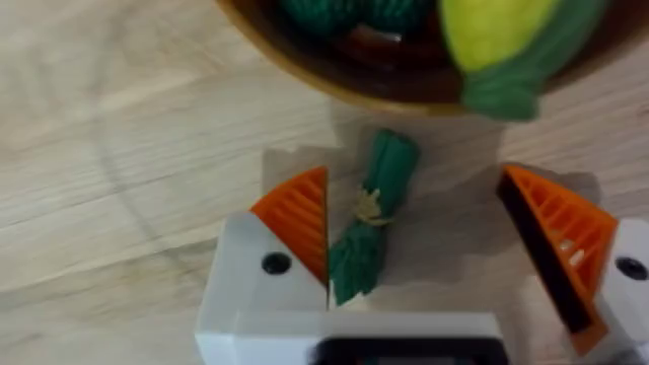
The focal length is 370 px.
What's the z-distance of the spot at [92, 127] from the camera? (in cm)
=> The depth at the spot at [92, 127] is 18.1 centimetres.
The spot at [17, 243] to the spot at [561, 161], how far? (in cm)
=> The vector from the spot at [17, 243] to the spot at [561, 161] has a length of 28.6 centimetres.
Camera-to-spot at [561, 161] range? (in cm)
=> The camera is separated from the spot at [561, 161] by 16.1 centimetres.
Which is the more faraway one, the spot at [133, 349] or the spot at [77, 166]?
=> In terms of distance to the camera, between the spot at [133, 349] and the spot at [77, 166] the larger belongs to the spot at [133, 349].
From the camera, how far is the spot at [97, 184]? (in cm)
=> The distance between the lens and the spot at [97, 184] is 19.2 centimetres.
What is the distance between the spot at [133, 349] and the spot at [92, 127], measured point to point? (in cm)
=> The 3D distance between the spot at [133, 349] and the spot at [92, 127] comes to 14.0 centimetres.
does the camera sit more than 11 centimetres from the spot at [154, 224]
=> yes
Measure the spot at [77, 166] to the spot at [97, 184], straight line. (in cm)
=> As the crow flies, the spot at [77, 166] to the spot at [97, 184] is 1.3 centimetres.
